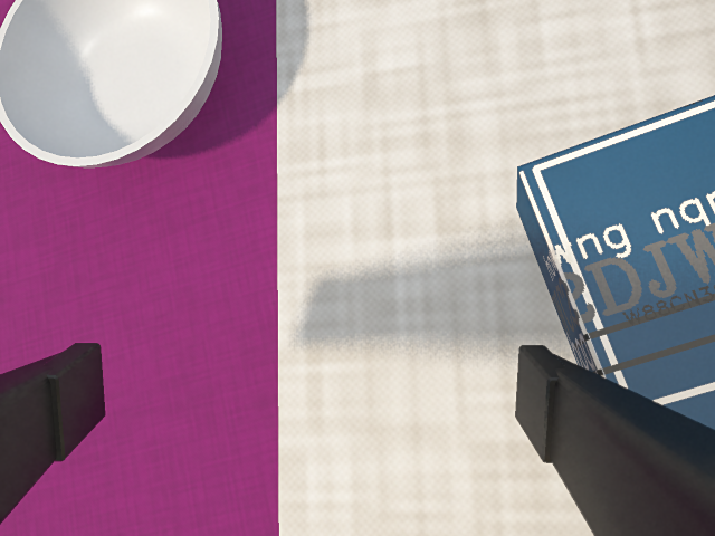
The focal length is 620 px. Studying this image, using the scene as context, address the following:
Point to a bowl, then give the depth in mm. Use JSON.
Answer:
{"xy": [105, 75], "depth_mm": 245}

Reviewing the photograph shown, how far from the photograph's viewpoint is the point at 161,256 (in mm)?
226

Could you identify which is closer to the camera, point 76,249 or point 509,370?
point 509,370

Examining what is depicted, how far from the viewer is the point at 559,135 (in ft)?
0.66

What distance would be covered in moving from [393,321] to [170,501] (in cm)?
9.5

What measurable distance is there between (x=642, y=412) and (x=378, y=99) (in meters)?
0.14

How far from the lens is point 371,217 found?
210mm

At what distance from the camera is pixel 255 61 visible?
23.4 cm

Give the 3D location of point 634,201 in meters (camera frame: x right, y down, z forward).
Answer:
(0.068, -0.016, 0.154)

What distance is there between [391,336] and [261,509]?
0.225 ft

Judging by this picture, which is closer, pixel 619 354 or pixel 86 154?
pixel 619 354

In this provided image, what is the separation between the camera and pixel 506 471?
18.3 cm

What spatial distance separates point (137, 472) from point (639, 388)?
160 millimetres

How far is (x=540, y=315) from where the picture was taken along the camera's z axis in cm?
19.0

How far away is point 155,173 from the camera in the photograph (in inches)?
9.23

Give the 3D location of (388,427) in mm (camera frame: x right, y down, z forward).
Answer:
(10, 49, 194)

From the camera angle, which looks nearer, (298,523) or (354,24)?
(298,523)

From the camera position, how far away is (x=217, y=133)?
0.23 meters
